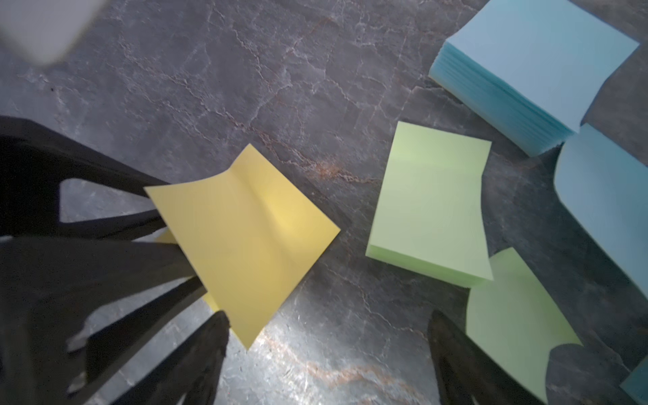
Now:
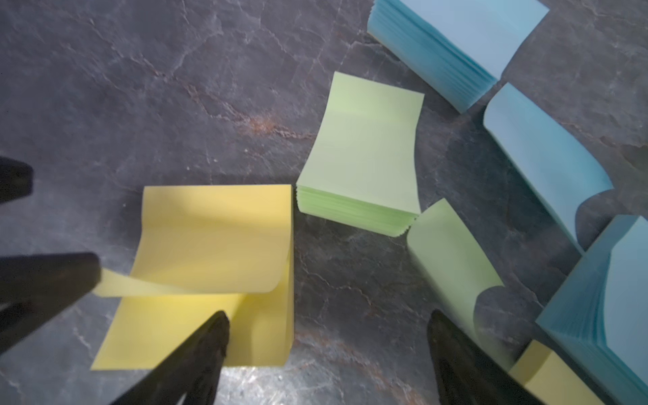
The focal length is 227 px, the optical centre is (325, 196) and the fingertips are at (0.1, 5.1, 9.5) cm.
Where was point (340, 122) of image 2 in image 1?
[404, 172]
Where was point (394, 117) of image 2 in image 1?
[458, 166]
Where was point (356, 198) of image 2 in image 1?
[426, 260]
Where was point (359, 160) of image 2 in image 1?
[426, 214]
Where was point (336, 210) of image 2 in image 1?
[401, 261]
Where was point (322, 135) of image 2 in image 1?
[387, 187]
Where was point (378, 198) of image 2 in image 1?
[448, 261]
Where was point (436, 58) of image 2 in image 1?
[507, 107]
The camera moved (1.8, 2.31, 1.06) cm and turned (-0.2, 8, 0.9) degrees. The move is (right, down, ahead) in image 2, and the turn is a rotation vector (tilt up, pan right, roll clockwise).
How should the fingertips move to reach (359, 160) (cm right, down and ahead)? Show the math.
In image 1: (426, 214)
Lens distortion: small
Without the rotation = (426, 214) rotated by (0.2, -8, -0.9) degrees = (390, 211)
Shift in y = 211 - 160 = 51 px
Pixels from centre = 211 - 196 = 15 px
Depth = (focal length × move down - pixels from centre × move ahead) / shift = (227 × 2.31 - 15 × 1.06) / 51 = (524.37 - 15.9) / 51 = 508.47 / 51 = 10.0 cm
Right of the camera = (x - centre x) × depth / focal length = (359 - 325) × 10.0 / 227 = 1.5 cm
Down from the camera = (y - centre y) × depth / focal length = (160 - 196) × 10.0 / 227 = -1.6 cm
From the fingertips = (right, down, depth) - fingertips = (1.5, -1.6, 10.0) - (0.1, 5.1, 9.5) = (1.4, -6.7, 0.5) cm
Would closing now pinch that exact spot? no
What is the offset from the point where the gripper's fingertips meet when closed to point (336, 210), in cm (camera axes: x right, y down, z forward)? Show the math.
In image 1: (401, 261)
Lens distortion: small, but non-square pixels can throw off triangulation
Estimated depth ≈ 10.2 cm
Right of the camera = (x - centre x) × depth / focal length = (336 - 325) × 10.2 / 227 = 0.5 cm
Down from the camera = (y - centre y) × depth / focal length = (210 - 196) × 10.2 / 227 = 0.6 cm
From the fingertips = (right, down, depth) - fingertips = (0.5, 0.6, 10.2) - (0.1, 5.1, 9.5) = (0.4, -4.5, 0.7) cm
Would closing now pinch that exact spot? no
